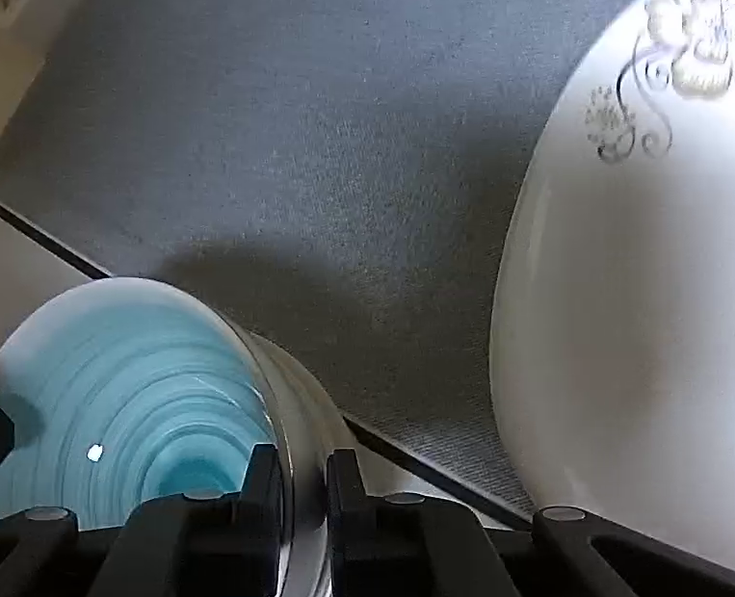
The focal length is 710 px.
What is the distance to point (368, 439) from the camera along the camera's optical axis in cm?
23.6

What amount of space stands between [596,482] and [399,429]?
71 mm

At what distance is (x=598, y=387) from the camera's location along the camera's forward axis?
0.20m

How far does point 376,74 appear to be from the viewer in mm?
286

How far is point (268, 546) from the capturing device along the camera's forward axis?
0.300 feet

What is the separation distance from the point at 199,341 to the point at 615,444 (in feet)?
0.38

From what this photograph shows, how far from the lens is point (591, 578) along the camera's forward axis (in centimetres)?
7.4

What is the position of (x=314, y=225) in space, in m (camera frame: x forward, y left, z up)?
(0.270, 0.020, 0.027)

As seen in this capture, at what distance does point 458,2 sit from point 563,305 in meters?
0.16

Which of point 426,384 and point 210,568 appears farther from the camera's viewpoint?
point 426,384

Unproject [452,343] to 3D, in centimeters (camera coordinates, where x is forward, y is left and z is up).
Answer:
(23.9, -2.8, -1.5)

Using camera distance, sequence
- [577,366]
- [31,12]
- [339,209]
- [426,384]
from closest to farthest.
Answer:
[577,366] → [426,384] → [339,209] → [31,12]

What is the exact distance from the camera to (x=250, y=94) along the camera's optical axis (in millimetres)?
302

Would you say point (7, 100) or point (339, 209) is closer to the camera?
point (339, 209)

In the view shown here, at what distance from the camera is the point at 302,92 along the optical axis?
294 mm

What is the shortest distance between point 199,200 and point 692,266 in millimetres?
189

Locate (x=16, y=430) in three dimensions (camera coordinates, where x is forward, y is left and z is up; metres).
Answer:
(0.181, 0.096, -0.037)

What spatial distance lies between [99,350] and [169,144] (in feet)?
0.49

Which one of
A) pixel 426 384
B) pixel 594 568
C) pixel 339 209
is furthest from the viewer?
pixel 339 209

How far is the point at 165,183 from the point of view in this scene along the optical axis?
0.982ft

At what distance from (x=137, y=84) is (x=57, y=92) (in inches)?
1.99

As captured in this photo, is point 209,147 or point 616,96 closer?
point 616,96

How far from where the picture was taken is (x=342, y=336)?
251 mm
